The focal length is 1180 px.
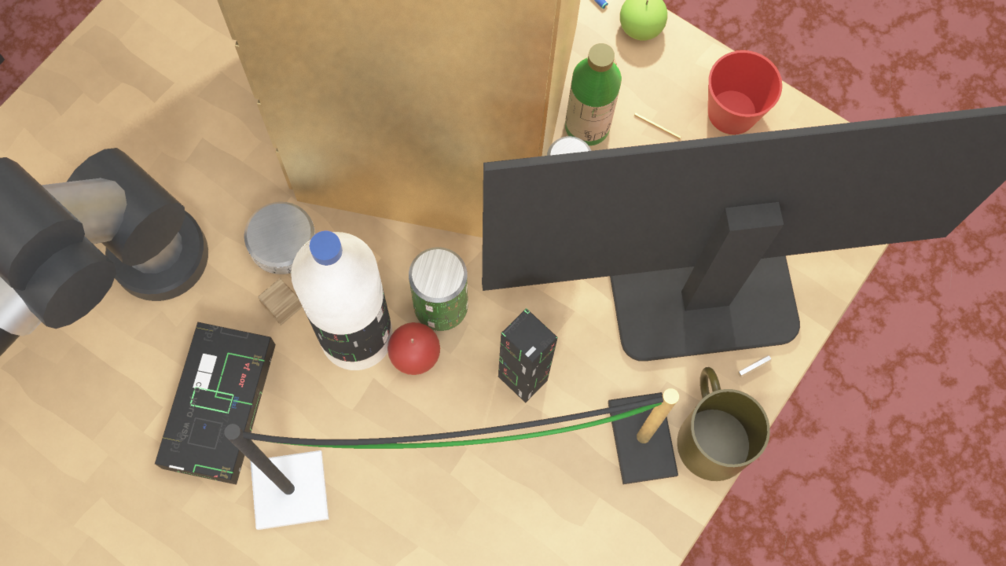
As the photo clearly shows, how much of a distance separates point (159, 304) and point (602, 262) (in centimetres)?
54.5

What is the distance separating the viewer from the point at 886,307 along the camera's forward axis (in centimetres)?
242.5

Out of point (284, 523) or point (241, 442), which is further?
point (284, 523)

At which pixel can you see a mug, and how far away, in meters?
(722, 431), 1.396 meters

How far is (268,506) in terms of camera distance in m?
1.346

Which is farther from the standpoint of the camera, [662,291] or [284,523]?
[662,291]

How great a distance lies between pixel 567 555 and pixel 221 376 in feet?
1.472

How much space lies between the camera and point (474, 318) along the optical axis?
1438mm

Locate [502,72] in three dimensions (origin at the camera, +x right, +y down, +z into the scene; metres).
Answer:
(0.000, -0.189, 1.065)

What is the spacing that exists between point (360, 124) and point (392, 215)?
24.4 cm

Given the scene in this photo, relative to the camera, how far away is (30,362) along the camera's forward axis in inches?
55.48

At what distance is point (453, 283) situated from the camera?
4.341 ft

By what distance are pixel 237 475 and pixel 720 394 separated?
1.834 ft

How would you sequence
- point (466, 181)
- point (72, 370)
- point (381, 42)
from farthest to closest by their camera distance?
point (72, 370) → point (466, 181) → point (381, 42)

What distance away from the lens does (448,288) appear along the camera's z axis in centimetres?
132.1

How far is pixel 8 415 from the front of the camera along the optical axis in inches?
54.67

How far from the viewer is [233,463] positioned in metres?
1.340

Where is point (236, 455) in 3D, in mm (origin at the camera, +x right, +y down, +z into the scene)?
(-303, 196, 1343)
